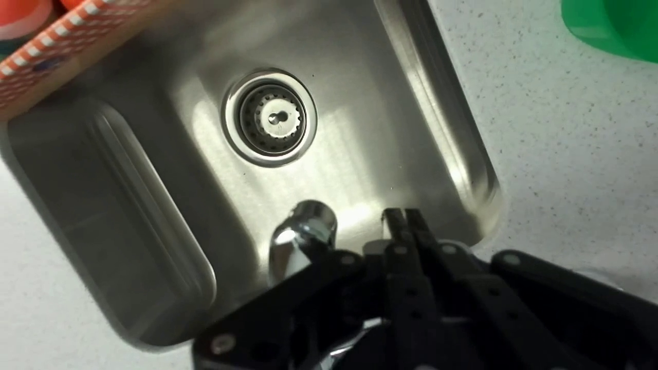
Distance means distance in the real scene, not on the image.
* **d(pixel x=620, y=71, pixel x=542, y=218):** 10.4 centimeters.
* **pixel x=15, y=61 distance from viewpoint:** 19.9 centimeters.
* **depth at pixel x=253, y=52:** 42.8 centimeters.
